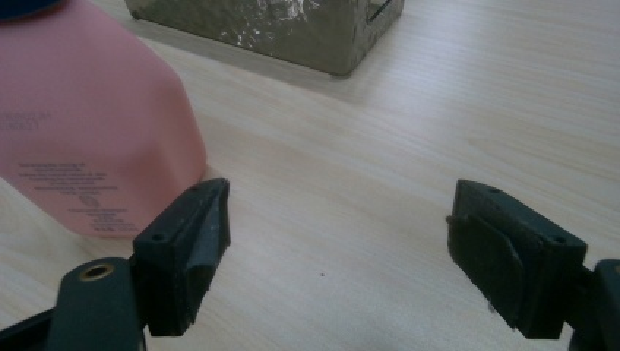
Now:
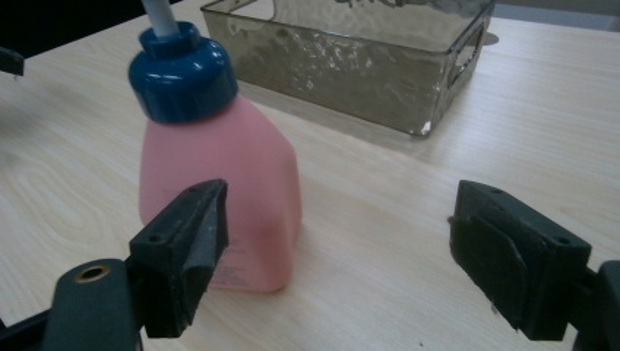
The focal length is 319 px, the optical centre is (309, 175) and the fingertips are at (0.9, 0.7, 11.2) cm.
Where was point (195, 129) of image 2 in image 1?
[15, 30]
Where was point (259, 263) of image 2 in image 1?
[141, 202]
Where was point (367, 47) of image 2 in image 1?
out of view
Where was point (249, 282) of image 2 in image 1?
[138, 227]
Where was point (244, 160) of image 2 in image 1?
[95, 76]
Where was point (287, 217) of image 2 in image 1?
[170, 151]
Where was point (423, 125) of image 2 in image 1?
[343, 63]
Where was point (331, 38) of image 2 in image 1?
out of view
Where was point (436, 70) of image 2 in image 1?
[349, 4]
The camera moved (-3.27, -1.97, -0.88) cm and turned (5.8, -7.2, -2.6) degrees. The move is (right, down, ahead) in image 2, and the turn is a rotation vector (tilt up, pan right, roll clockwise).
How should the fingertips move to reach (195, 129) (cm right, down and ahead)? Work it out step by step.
Same point in image 1: (15, 30)
Lens distortion: small
Corrected for the turn = (15, 30) rotated by (-5.8, 7.2, 2.6) degrees = (96, 68)
Parallax in x = 96 − 195 = -99 px
Pixels from centre = 96 − 309 = -213 px
Depth = (focal length × move right − pixels from centre × move ahead) ÷ parallax = (319 × (-3.27) − (-213) × (-0.88)) ÷ (-99) = (-1043.13 − 187.44) ÷ (-99) = -1230.57 ÷ (-99) = 12.4 cm
Right of the camera = (x − centre x) × depth ÷ focal length = (195 − 309) × 12.4 ÷ 319 = -4.4 cm
Down from the camera = (y − centre y) × depth ÷ focal length = (129 − 175) × 12.4 ÷ 319 = -1.8 cm
From the fingertips = (right, down, depth) − fingertips = (-4.4, -1.8, 12.4) − (0.9, 0.7, 11.2) = (-5.3, -2.5, 1.2) cm
Between the fingers? no
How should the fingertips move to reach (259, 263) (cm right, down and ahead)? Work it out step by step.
Same point in image 1: (141, 202)
Lens distortion: small
Corrected for the turn = (141, 202) rotated by (-5.8, 7.2, 2.6) degrees = (186, 226)
Parallax in x = 186 − 259 = -73 px
Pixels from centre = 186 − 309 = -123 px
Depth = (focal length × move right − pixels from centre × move ahead) ÷ parallax = (319 × (-3.27) − (-123) × (-0.88)) ÷ (-73) = (-1043.13 − 108.24) ÷ (-73) = -1151.37 ÷ (-73) = 15.8 cm
Right of the camera = (x − centre x) × depth ÷ focal length = (259 − 309) × 15.8 ÷ 319 = -2.5 cm
Down from the camera = (y − centre y) × depth ÷ focal length = (263 − 175) × 15.8 ÷ 319 = 4.4 cm
From the fingertips = (right, down, depth) − fingertips = (-2.5, 4.4, 15.8) − (0.9, 0.7, 11.2) = (-3.4, 3.7, 4.6) cm
Between the fingers? no
